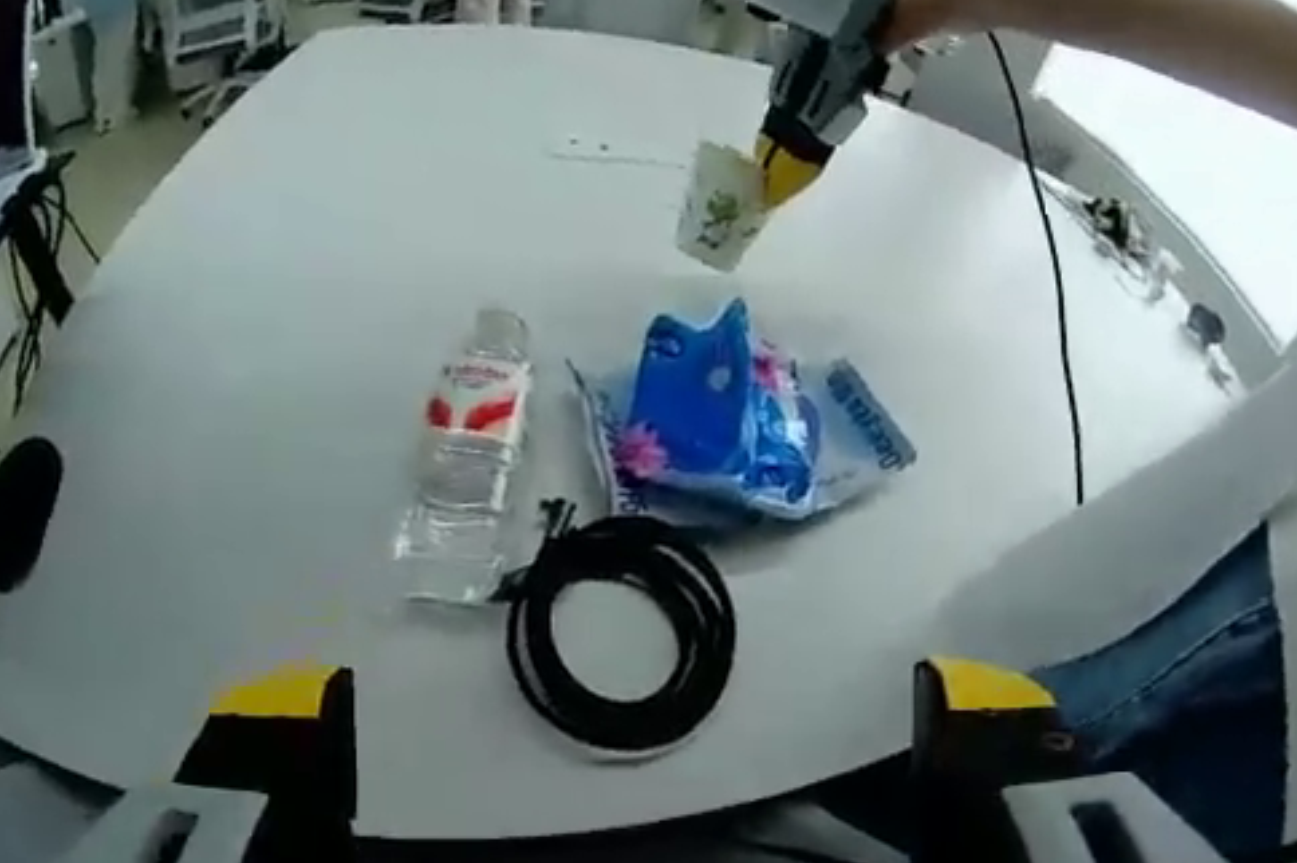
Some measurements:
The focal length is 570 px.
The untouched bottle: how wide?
Probably around 4.6cm.
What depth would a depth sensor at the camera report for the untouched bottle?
I'd say 25.8cm.
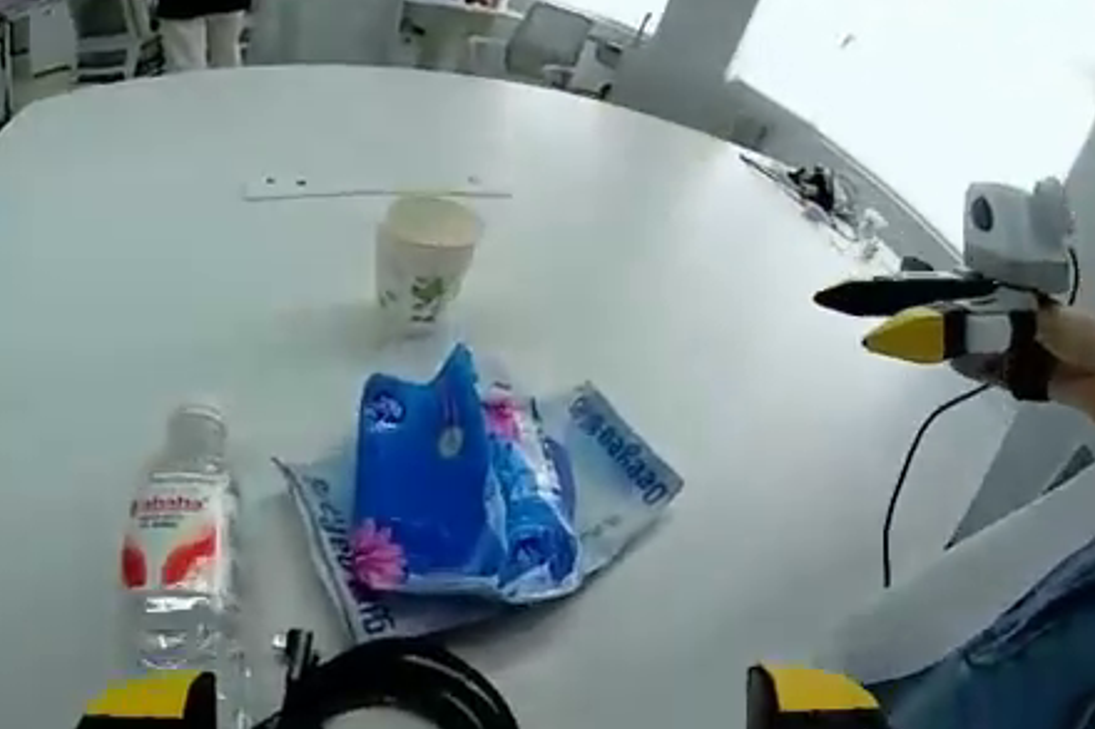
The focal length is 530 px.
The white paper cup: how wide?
Probably around 5.9cm.
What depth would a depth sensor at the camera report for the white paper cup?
I'd say 31.4cm.
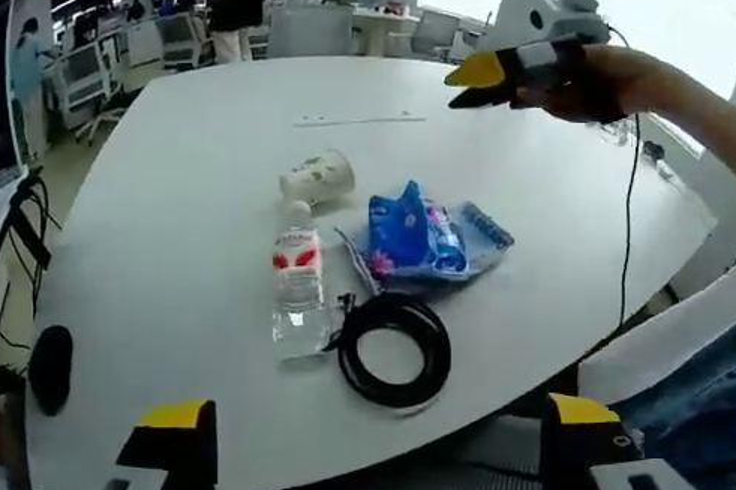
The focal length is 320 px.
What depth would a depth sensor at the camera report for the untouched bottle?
I'd say 26.6cm.
